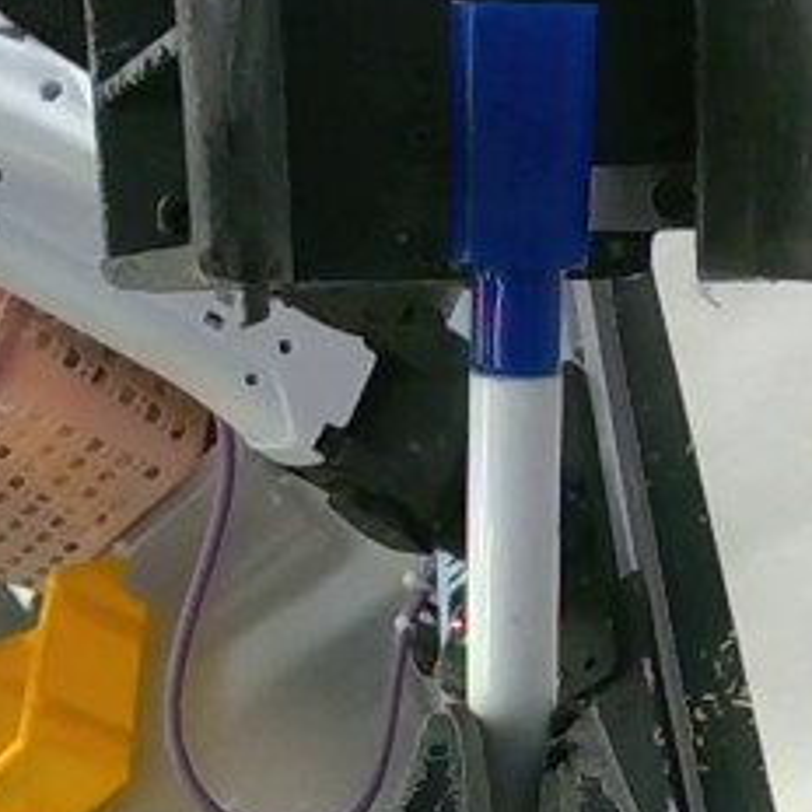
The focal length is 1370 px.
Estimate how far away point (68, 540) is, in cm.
103.1
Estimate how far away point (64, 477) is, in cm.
98.0
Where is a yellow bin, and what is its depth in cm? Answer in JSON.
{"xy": [40, 747], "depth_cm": 83.2}
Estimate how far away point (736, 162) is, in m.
0.145
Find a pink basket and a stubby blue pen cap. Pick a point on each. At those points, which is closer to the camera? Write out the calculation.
Pink basket: pixel (8, 449), depth ≈ 94.8 cm
Stubby blue pen cap: pixel (523, 57), depth ≈ 11.3 cm
Compare the depths: 11.3 < 94.8
Answer: stubby blue pen cap
